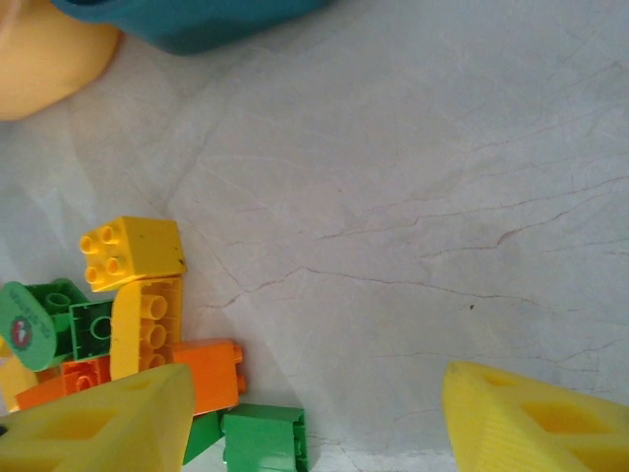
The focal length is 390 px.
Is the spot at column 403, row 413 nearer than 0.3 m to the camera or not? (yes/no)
Yes.
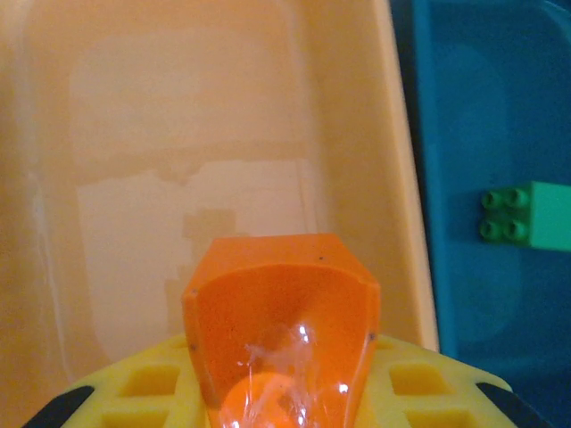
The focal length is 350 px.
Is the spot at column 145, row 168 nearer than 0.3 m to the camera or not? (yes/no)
Yes.
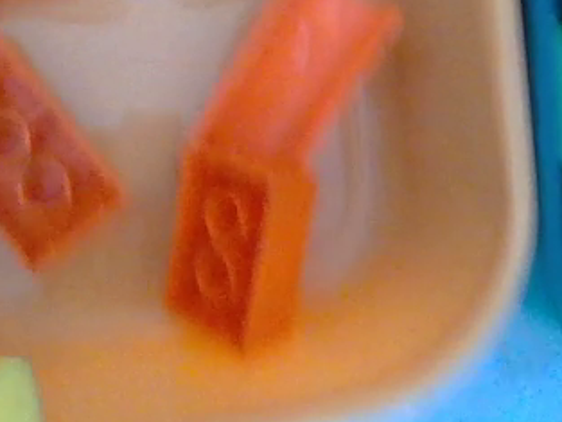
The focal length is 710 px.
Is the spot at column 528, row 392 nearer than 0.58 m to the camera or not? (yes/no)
Yes.
